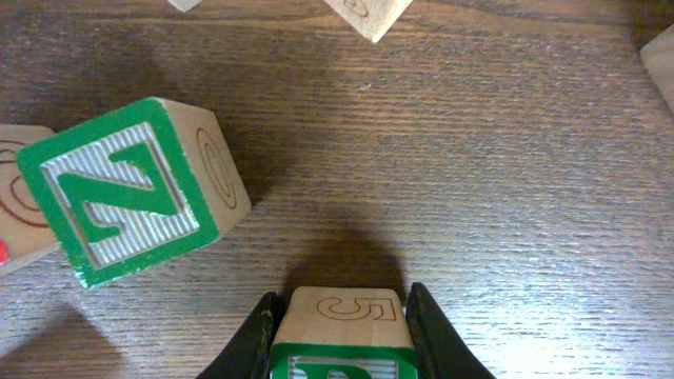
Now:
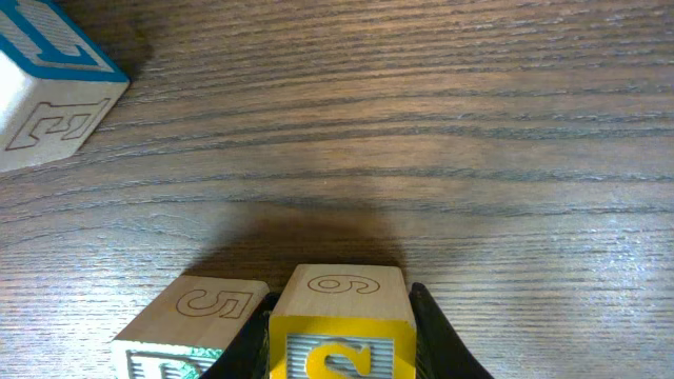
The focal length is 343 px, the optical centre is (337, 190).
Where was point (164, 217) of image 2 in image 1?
out of view
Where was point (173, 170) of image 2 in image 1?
out of view
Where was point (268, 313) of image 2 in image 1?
on the gripper
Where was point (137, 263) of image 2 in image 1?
out of view
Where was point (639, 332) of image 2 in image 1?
out of view
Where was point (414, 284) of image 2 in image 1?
on the gripper
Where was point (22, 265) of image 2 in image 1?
out of view
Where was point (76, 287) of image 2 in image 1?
out of view
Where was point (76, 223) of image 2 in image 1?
out of view
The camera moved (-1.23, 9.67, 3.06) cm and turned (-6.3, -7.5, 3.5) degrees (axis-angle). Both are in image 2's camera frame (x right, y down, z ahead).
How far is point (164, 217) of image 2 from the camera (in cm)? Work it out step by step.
Same point in image 1: out of view, so can't triangulate
Depth by eye ≈ 10.4 cm
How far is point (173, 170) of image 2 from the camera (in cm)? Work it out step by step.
Same point in image 1: out of view, so can't triangulate
Depth by eye ≈ 10.0 cm
